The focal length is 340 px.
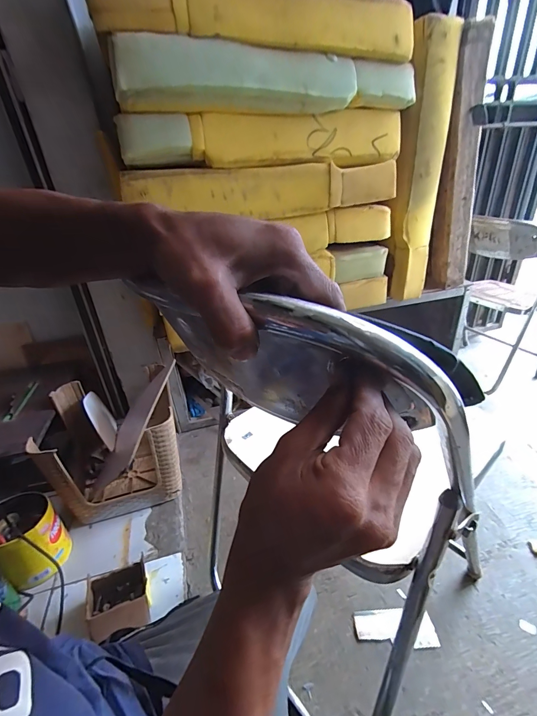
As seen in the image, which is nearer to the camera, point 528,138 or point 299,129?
point 299,129

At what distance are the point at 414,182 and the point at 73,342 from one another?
1.235 m

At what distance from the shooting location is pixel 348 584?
0.740 metres

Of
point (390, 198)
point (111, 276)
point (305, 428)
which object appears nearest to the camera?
point (305, 428)

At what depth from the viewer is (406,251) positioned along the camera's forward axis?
1129 millimetres

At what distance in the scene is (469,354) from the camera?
179.6 centimetres

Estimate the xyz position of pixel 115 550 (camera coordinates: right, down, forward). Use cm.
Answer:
(-38.4, 48.7, 83.8)

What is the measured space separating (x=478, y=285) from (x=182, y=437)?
5.229 feet

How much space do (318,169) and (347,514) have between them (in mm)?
972

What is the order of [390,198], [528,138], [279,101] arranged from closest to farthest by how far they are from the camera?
[279,101] → [390,198] → [528,138]

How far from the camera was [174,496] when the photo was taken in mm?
966

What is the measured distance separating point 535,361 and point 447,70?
138.7cm

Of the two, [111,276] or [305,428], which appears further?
[111,276]

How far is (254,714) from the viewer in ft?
0.593

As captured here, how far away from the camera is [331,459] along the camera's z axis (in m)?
0.168

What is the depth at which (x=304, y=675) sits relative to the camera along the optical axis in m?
0.609

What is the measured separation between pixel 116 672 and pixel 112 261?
453 millimetres

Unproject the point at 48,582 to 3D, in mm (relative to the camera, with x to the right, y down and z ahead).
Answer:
(-511, 526, 779)

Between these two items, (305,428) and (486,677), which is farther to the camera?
(486,677)

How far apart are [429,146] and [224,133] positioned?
61.0 cm

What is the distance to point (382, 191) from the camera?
977 millimetres

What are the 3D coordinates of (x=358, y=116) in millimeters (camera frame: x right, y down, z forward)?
(247, -656, 931)

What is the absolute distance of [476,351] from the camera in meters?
1.788
